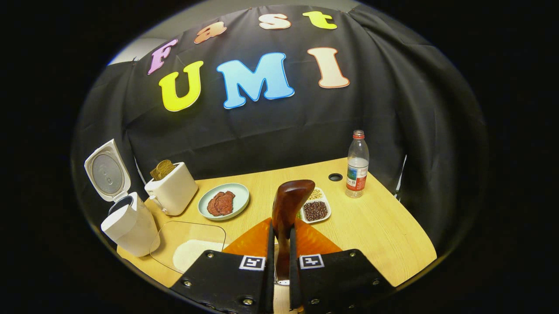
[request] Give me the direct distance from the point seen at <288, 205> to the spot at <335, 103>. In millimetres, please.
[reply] 673 mm
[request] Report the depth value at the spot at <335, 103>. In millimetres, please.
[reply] 603 mm
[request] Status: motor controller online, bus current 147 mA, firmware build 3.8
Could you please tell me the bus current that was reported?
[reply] The reported bus current is 147 mA.
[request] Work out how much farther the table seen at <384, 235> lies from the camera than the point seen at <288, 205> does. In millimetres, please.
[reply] 125 mm
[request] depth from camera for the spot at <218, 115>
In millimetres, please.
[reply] 633 mm
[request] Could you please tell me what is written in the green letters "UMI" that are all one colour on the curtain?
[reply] The letters do spell "UMI", but they are not all green: they are yellow-green, blue and a pale orange-pink.
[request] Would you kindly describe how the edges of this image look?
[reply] The edges are black and the view is curved, as with a fisheye lens.
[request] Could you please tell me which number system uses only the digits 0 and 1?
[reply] The binary system
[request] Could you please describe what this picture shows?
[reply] A gripper holds a brown object in front of a table with a white toaster, a white appliance with its lid open, a plate of food, a small dish and a plastic bottle, with colourful letters on a dark curtain behind.
